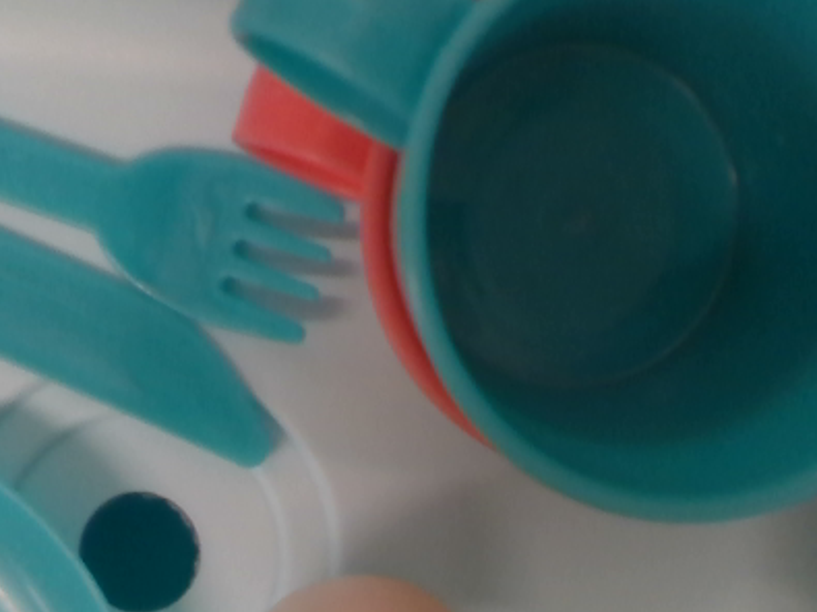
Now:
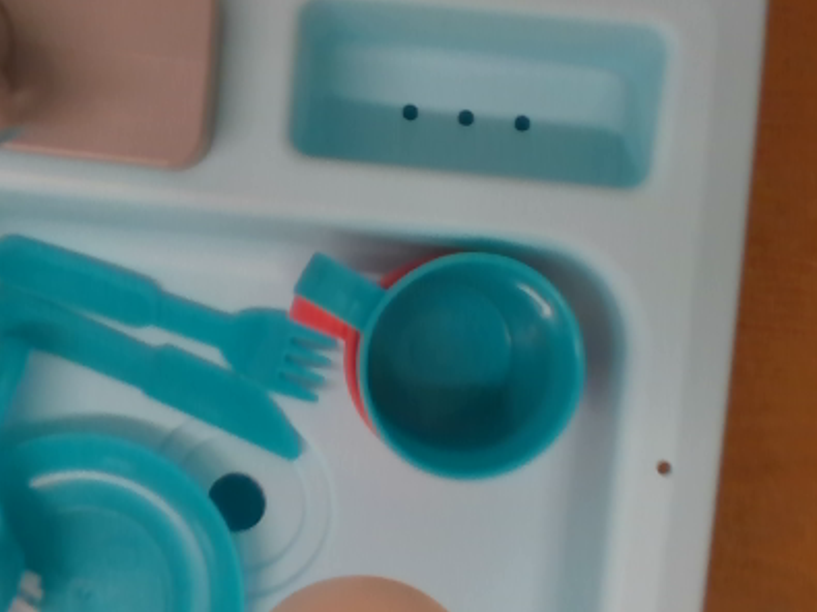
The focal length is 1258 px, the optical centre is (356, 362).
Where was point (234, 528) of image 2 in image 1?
[132, 606]
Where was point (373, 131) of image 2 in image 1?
out of view
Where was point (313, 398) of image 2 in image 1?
[295, 334]
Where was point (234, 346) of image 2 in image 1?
[130, 226]
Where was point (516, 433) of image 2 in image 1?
[783, 399]
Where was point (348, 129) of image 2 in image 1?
out of view
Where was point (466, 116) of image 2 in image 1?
out of view
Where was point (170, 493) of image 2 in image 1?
out of view
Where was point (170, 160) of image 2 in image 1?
out of view
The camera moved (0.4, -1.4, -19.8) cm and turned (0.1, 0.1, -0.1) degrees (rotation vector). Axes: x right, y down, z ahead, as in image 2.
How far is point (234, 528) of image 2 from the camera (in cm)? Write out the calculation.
Match in image 1: (132, 606)
Lens distortion: small
Corrected for the turn = (132, 606) rotated by (-0.1, -0.1, 0.1) degrees = (129, 608)
Shift in x = 129 - 234 = -105 px
Pixels from centre = 129 - 356 = -227 px
Depth = (focal length * move right - pixels from centre * move ahead) / shift = (1258 * 0.4 - (-227) * (-19.8)) / (-105) = (503.2 - 4494.6) / (-105) = -3991.4 / (-105) = 38.0 cm
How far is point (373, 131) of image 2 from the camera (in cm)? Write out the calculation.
Match in image 1: out of view, so can't triangulate
Depth by eye ~ 35.7 cm
